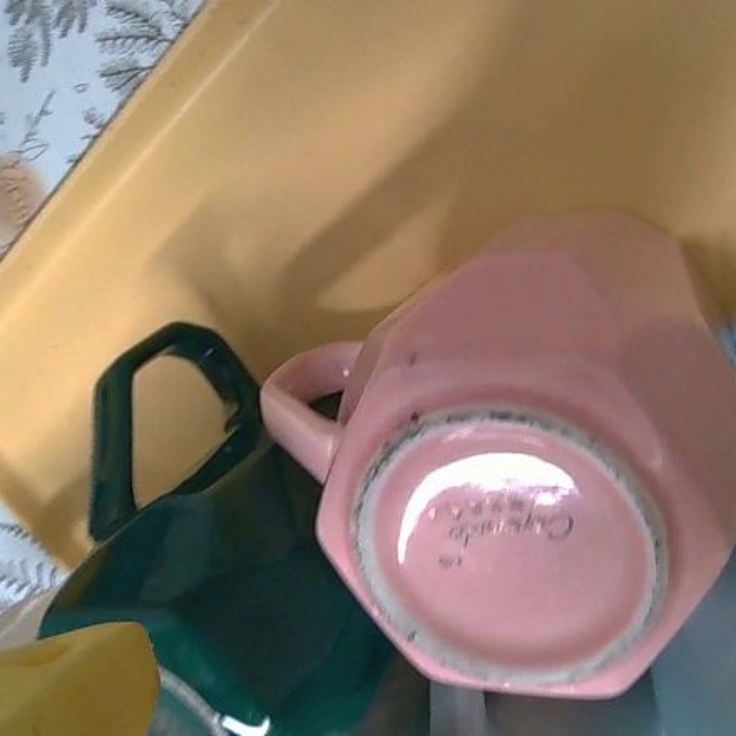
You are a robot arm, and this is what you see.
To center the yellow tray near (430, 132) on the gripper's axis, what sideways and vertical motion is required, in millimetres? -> Go 10 millimetres to the left and 63 millimetres up.
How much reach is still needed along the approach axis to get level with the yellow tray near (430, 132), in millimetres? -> 129 millimetres.
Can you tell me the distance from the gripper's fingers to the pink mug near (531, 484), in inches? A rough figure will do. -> 1 inch.
